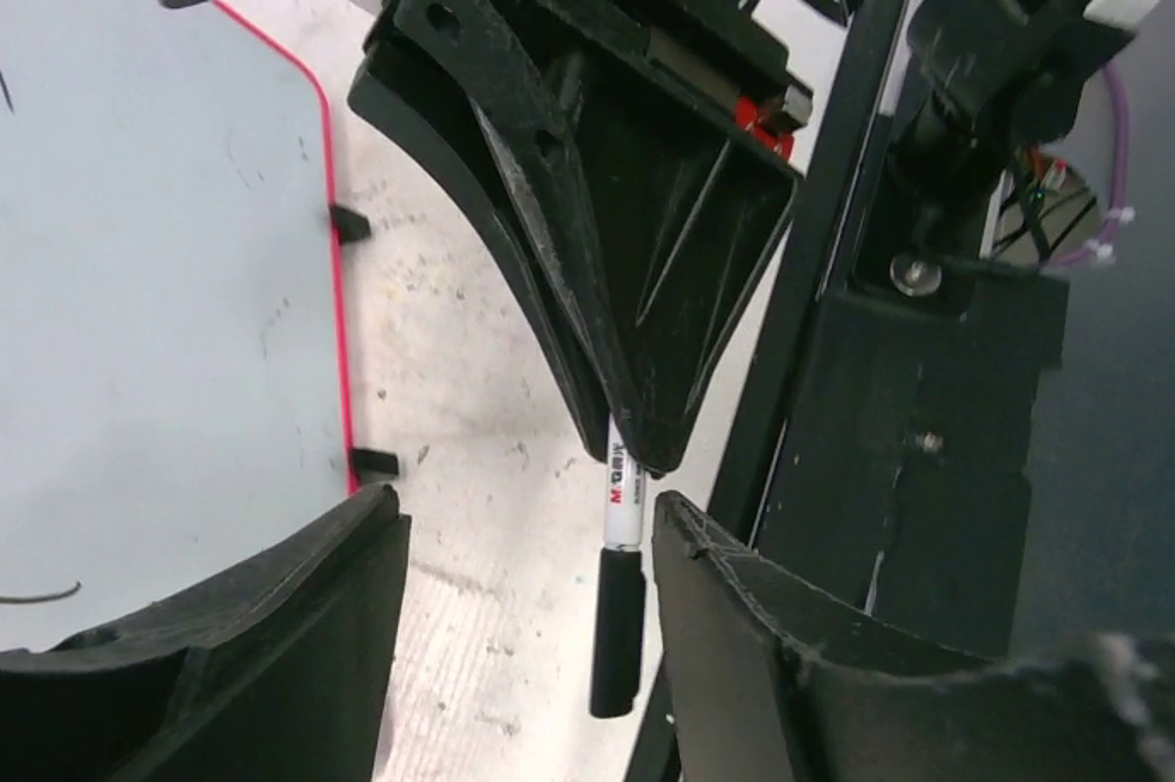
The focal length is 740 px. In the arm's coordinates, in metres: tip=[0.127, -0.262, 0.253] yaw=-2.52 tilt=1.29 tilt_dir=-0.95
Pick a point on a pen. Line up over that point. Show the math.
Pen: pixel (620, 559)
Spot straight below the gripper: (544, 642)
Gap right in the image ≈ 0.023 m
Gap up in the image ≈ -0.003 m
Image right, in the arm's axes = (cos(yaw), sin(yaw)) = (cos(-2.52), sin(-2.52)) = (-0.813, -0.582)
Image up, in the arm's axes = (-sin(yaw), cos(yaw)) = (0.582, -0.813)
Move = gap right × image right + gap up × image up = 0.023 × (-0.813, -0.582) + (-0.003) × (0.582, -0.813) = (-0.020, -0.011) m
New position = tip + move = (0.127, -0.262) + (-0.020, -0.011) = (0.107, -0.273) m
Length of the move = √((-0.020)² + (-0.011)²) = 0.023 m
Lined up before the move (within 0.02 m)? 0.023 ≥ 0.02, so no
